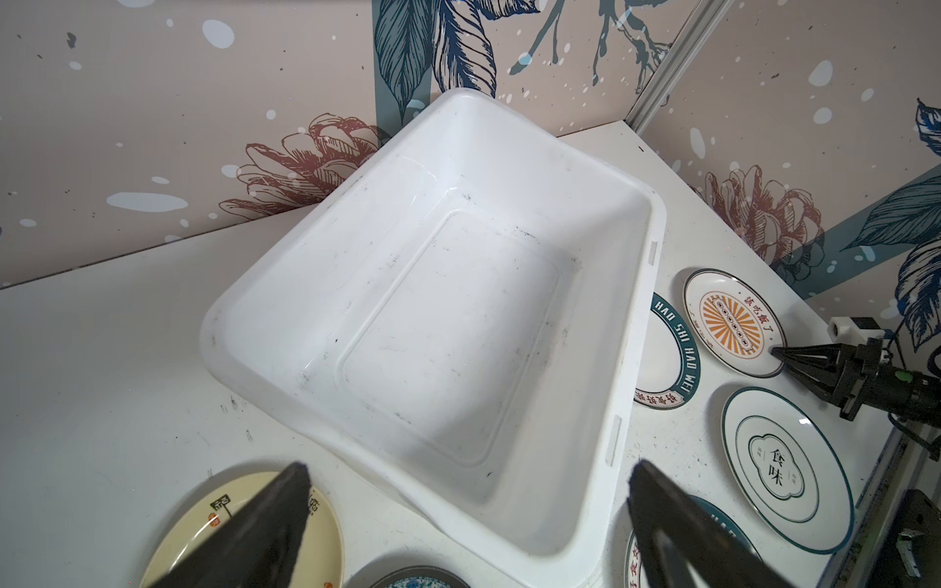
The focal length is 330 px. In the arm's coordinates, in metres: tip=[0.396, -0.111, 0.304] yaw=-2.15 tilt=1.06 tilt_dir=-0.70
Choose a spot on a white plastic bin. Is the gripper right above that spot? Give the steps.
White plastic bin: at (433, 329)
Spot straight below the gripper: (421, 501)
Offset right in the picture ≈ 0.013 m
Offset up in the picture ≈ 0.179 m
Picture right, in the arm's axes = (cos(yaw), sin(yaw)) = (cos(-2.15), sin(-2.15)) = (-0.547, -0.837)
Picture up, in the arm's axes = (-sin(yaw), cos(yaw)) = (0.837, -0.547)
Move = offset right × picture right + offset up × picture up = 0.013 × (-0.547, -0.837) + 0.179 × (0.837, -0.547) = (0.143, -0.109) m
Goal = tip + move = (0.396, -0.111) + (0.143, -0.109) = (0.539, -0.220) m
Distance to move = √(0.143² + (-0.109)²) = 0.180 m
Lined up (within 0.02 m)? 0.180 ≥ 0.02, so no
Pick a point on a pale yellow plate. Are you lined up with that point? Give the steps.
Pale yellow plate: at (318, 568)
Spot straight below the gripper: (421, 501)
Offset right in the picture ≈ -0.075 m
Offset up in the picture ≈ -0.042 m
Picture right, in the arm's axes = (cos(yaw), sin(yaw)) = (cos(-2.15), sin(-2.15)) = (-0.547, -0.837)
Picture up, in the arm's axes = (-sin(yaw), cos(yaw)) = (0.837, -0.547)
Move = offset right × picture right + offset up × picture up = -0.075 × (-0.547, -0.837) + (-0.042) × (0.837, -0.547) = (0.006, 0.086) m
Goal = tip + move = (0.396, -0.111) + (0.006, 0.086) = (0.402, -0.025) m
Distance to move = √(0.006² + 0.086²) = 0.086 m
Lined up (within 0.02 m)? 0.086 ≥ 0.02, so no
